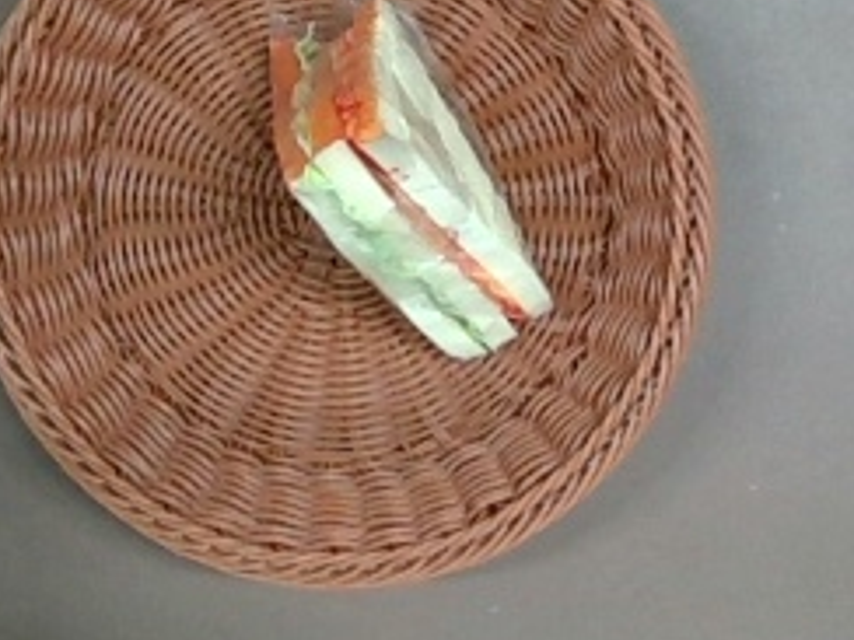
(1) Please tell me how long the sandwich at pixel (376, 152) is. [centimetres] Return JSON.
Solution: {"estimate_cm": 14.8}
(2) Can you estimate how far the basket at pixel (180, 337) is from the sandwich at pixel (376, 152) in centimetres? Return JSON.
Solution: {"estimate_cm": 16.4}
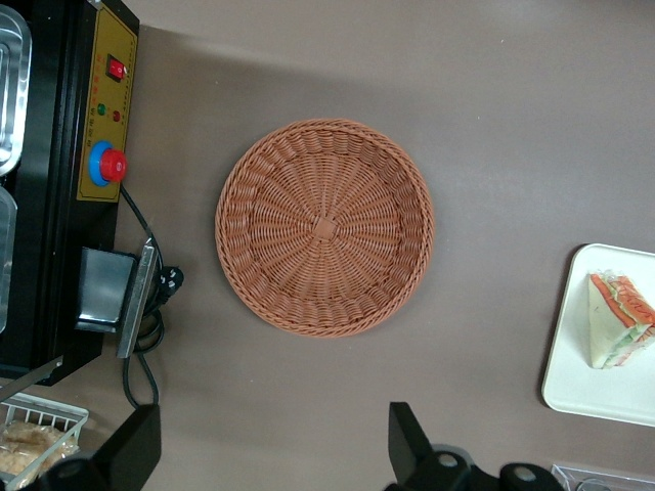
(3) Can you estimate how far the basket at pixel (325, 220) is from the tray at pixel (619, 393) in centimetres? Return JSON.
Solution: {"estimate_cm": 52.7}
